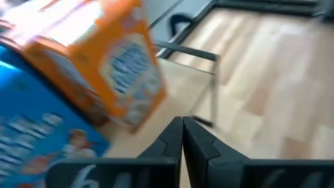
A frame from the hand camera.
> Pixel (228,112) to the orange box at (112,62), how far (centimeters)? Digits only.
29
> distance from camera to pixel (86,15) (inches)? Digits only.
5
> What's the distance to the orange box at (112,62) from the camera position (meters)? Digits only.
0.13
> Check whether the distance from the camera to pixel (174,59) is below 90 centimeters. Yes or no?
Yes.
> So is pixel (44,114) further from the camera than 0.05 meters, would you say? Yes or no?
Yes.
